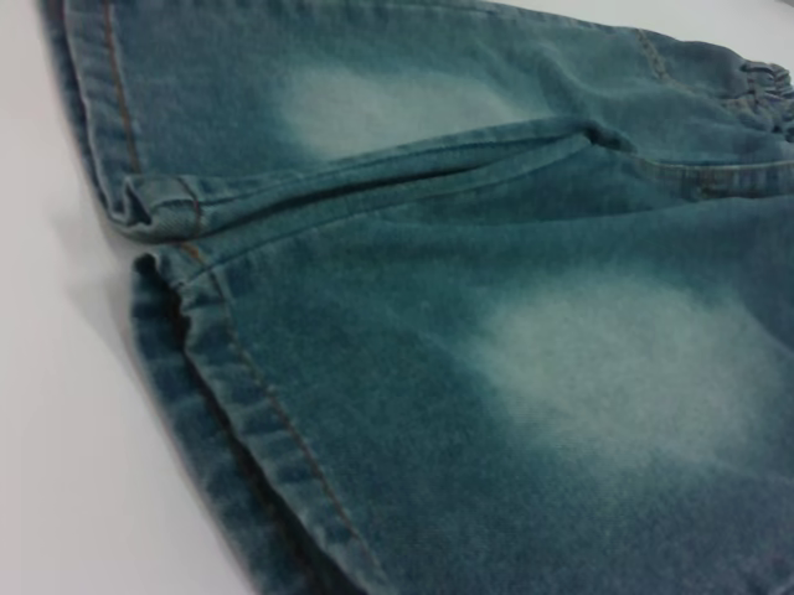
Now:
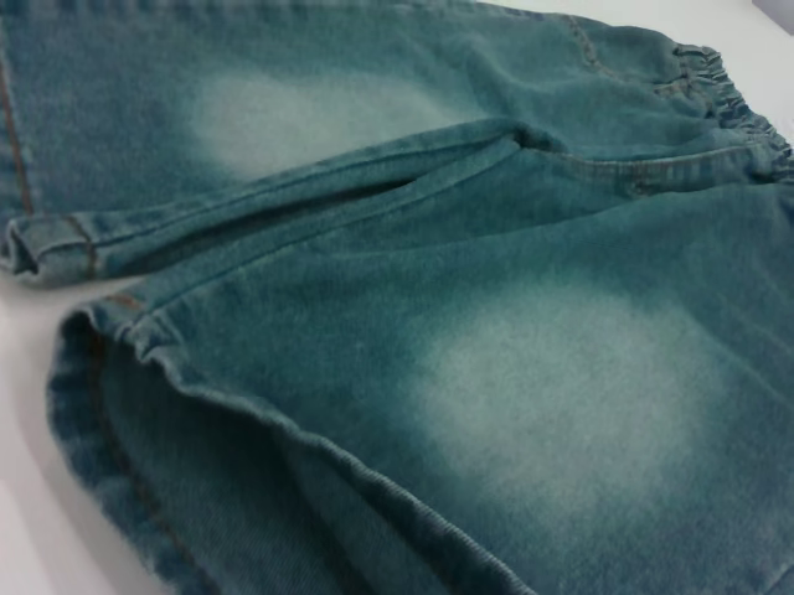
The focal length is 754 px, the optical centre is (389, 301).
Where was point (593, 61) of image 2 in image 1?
[662, 73]
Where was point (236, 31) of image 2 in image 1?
[323, 30]
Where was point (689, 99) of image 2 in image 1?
[755, 114]
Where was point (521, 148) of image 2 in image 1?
[592, 144]
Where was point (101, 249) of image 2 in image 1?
[206, 207]
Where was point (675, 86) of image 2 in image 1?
[742, 101]
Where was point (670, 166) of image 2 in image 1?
[736, 173]
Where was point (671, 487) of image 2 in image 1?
[725, 467]
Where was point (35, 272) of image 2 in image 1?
[148, 223]
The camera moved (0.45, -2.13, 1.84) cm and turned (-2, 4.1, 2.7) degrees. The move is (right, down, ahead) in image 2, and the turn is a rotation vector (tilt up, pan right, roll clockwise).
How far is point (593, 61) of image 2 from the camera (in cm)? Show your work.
Same point in image 1: (662, 73)
Lens distortion: small
Without the rotation = (662, 73) rotated by (2, -4.1, -2.7) degrees = (594, 38)
Disparity in y = 38 - 61 = -23 px
Pixels from centre = 38 - 301 = -263 px
Depth = (focal length · move down - pixels from centre · move ahead) / disparity = (754 · (-2.13) - (-263) · 1.84) / (-23) = (-1606.02 - (-483.92)) / (-23) = -1122.1 / (-23) = 48.8 cm
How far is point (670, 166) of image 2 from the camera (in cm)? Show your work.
Same point in image 1: (736, 173)
Lens distortion: small
Without the rotation = (736, 173) rotated by (2, -4.1, -2.7) degrees = (668, 135)
Disparity in y = 135 - 166 = -31 px
Pixels from centre = 135 - 301 = -166 px
Depth = (focal length · move down - pixels from centre · move ahead) / disparity = (754 · (-2.13) - (-166) · 1.84) / (-31) = (-1606.02 - (-305.44)) / (-31) = -1300.58 / (-31) = 42.0 cm
